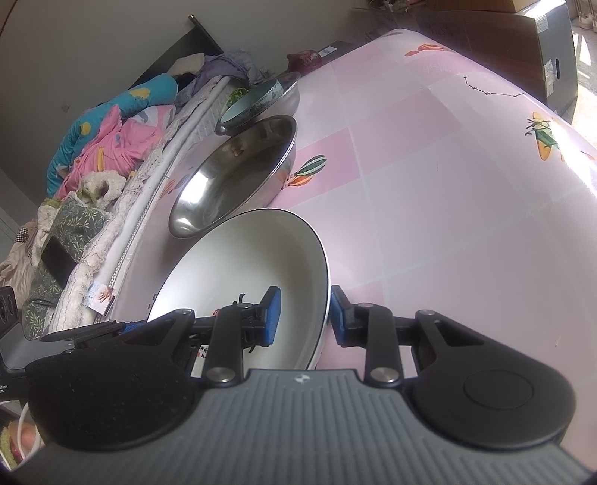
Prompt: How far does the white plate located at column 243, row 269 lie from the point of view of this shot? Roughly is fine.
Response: The white plate located at column 243, row 269 sits about 21 cm away.

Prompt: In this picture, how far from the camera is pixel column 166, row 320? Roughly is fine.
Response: Approximately 8 cm.

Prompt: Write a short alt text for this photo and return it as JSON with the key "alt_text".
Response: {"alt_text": "A gripper holding the rim of a white dish on a table with a pink checked cover, with metal bowls behind it and a pile of clothes to the left."}

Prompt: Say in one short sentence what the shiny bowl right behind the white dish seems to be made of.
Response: It seems to be made of polished metal, probably stainless steel.

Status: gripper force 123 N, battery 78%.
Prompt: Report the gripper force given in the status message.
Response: 123 N

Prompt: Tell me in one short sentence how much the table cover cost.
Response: I can't tell from the photo what the table cover cost.

